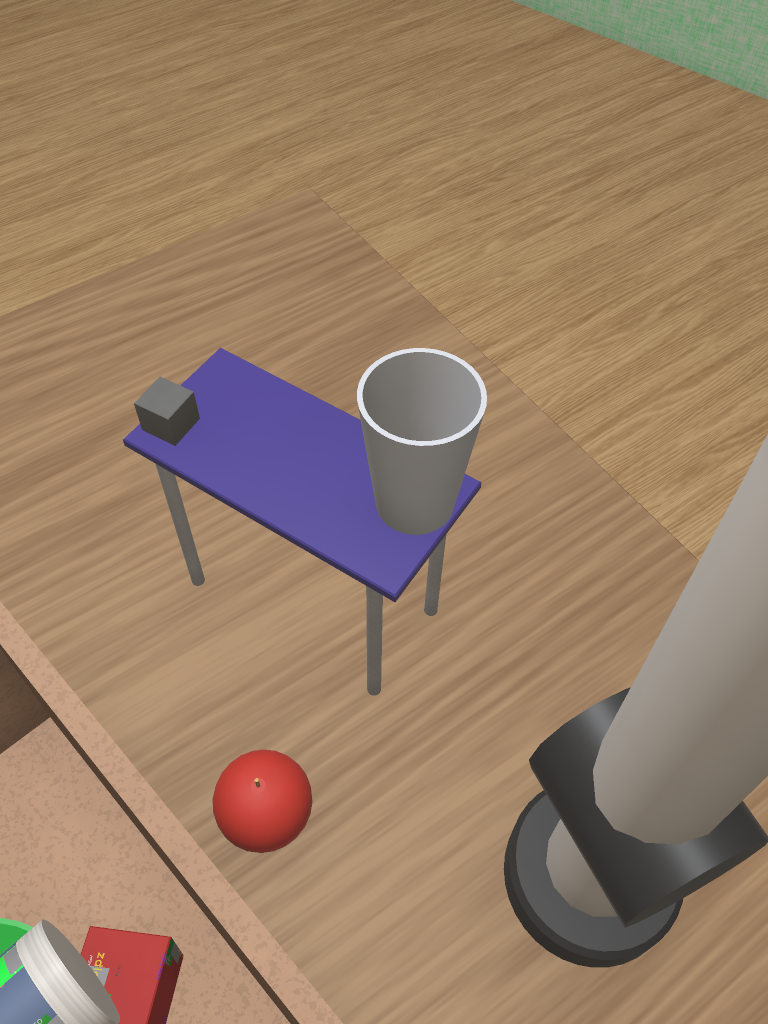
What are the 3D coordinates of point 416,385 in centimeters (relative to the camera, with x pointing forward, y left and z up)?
(52.6, -1.8, 7.1)

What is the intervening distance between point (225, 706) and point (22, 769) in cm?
14.3

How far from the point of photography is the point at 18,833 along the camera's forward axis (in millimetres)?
620

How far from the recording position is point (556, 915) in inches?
22.21

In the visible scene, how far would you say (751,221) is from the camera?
2.289 meters

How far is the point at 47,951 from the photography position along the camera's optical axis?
0.463m

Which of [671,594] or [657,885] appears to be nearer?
[657,885]

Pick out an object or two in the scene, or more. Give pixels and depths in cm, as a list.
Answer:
- cube [167,410]: 57.6 cm

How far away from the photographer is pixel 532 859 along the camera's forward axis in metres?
0.583

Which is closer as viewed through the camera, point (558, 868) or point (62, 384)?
point (558, 868)

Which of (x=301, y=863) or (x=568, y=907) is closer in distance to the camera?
(x=568, y=907)

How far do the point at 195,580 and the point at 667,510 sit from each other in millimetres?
1272

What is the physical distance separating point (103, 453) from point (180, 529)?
18.0cm

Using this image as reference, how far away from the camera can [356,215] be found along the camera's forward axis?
2.285 meters

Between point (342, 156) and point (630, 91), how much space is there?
0.851 metres

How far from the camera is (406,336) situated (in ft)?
2.920

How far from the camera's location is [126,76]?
103.15 inches

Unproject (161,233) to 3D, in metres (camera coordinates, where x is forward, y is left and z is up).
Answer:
(2.239, 0.532, 0.666)
